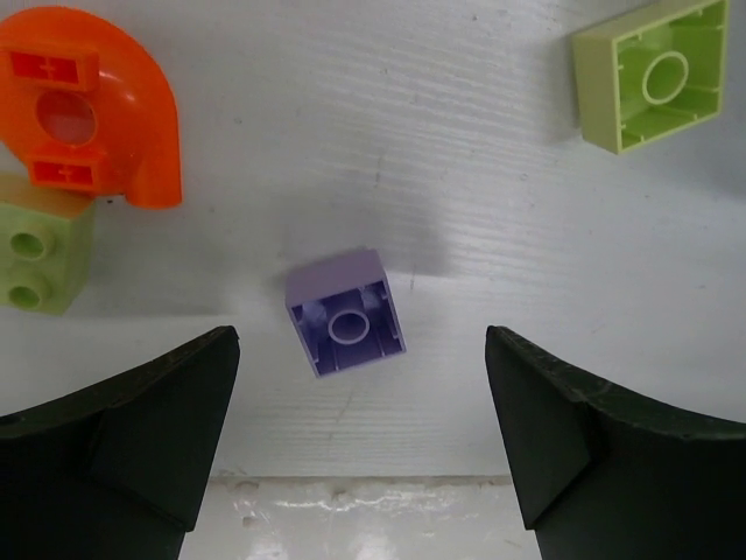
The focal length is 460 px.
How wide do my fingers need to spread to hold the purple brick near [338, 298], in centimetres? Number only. 3.1
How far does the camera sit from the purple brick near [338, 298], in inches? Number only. 5.7
